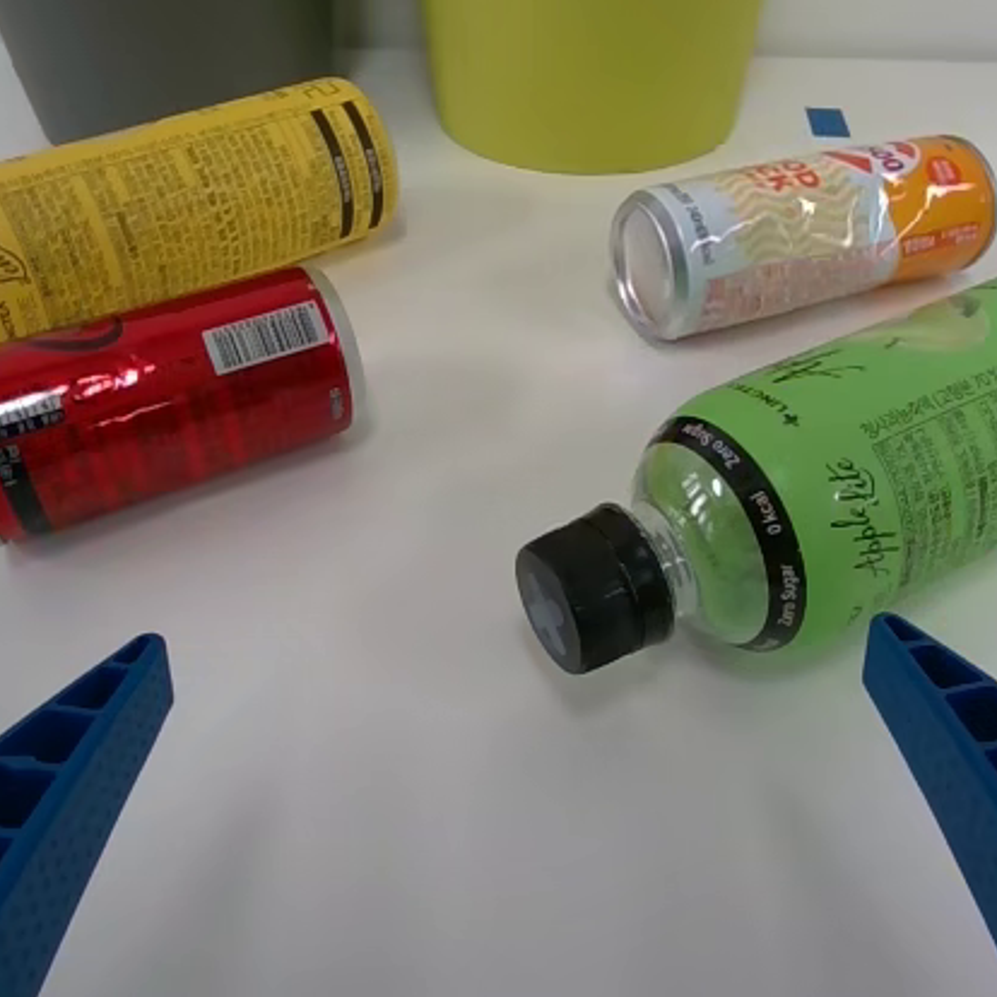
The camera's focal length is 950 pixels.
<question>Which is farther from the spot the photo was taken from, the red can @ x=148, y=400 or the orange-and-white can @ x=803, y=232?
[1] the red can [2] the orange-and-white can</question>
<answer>2</answer>
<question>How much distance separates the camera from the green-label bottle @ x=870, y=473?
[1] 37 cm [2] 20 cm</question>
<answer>2</answer>
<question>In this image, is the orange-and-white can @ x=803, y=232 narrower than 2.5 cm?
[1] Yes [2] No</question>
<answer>2</answer>
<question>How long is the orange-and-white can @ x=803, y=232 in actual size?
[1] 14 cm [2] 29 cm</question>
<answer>1</answer>
